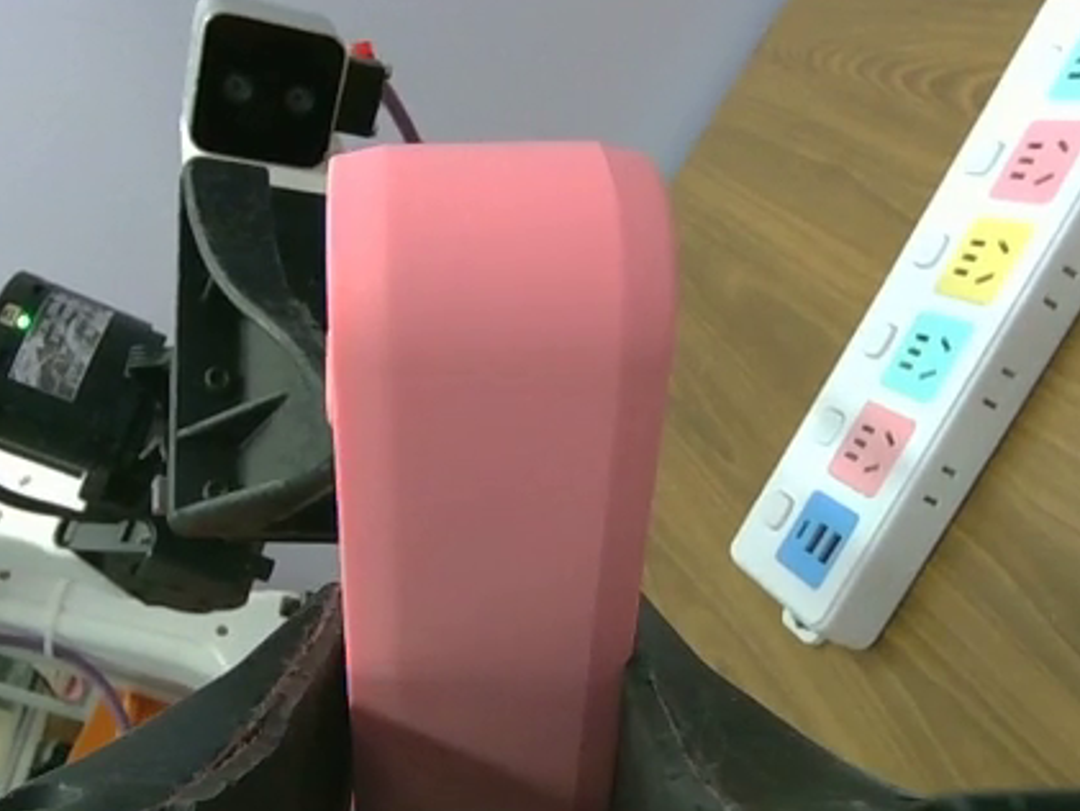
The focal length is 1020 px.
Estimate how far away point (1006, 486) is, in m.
0.372
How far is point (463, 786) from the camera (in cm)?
11.4
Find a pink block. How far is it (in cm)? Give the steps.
Position in the image: (491, 486)
Opposite edges: (345, 608), (637, 608)
Size in pixels = 637 - 345 = 292 px
True size ≈ 3.0 cm
Distance = focal length × true size / size in pixels = 1020 × 3.0 / 292 = 10.5 cm
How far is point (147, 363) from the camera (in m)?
0.330
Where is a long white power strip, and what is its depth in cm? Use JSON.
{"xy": [1004, 229], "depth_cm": 38.0}
